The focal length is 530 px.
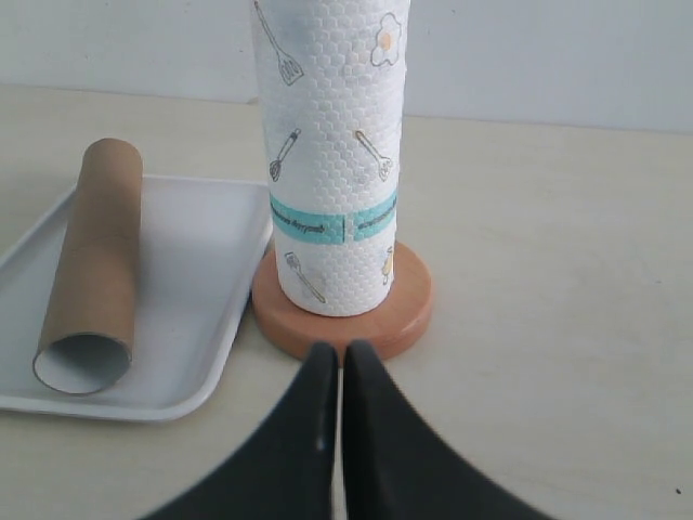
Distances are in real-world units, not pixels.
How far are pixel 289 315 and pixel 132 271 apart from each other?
118mm

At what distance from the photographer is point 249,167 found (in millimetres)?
569

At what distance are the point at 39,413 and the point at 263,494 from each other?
30.8 centimetres

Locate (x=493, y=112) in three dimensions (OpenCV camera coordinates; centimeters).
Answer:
(17.8, -15.3, 64.3)

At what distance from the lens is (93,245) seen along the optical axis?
367 millimetres

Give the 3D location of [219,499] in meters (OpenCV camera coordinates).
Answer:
(-0.014, 0.030, 0.061)

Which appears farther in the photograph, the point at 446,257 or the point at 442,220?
the point at 442,220

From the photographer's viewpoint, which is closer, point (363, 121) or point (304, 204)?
point (363, 121)

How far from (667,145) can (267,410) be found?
0.543 meters

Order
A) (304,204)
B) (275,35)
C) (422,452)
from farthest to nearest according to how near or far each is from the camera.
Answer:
(304,204) → (275,35) → (422,452)

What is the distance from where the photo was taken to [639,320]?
1.229 feet

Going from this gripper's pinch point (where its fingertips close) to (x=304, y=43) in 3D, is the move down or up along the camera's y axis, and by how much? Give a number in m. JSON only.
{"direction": "up", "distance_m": 0.118}

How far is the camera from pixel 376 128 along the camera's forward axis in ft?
0.874

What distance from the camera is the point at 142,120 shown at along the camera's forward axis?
2.203 feet

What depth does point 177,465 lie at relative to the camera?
11.21 inches

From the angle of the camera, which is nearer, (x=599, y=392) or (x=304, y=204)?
(x=304, y=204)

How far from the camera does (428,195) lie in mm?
516

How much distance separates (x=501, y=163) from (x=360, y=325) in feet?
1.024

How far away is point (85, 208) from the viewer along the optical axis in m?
0.400

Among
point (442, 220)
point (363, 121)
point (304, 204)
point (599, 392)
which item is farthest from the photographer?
point (442, 220)

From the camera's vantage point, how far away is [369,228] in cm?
30.5

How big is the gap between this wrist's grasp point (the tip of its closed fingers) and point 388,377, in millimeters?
26

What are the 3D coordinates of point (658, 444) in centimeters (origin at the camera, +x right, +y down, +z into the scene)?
(17.2, 11.2, 29.4)

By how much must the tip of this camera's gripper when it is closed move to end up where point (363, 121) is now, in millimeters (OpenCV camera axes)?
(9, -89, 141)

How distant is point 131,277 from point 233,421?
0.129 meters

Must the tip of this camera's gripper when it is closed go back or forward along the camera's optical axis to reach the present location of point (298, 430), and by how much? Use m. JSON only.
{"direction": "back", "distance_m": 0.040}
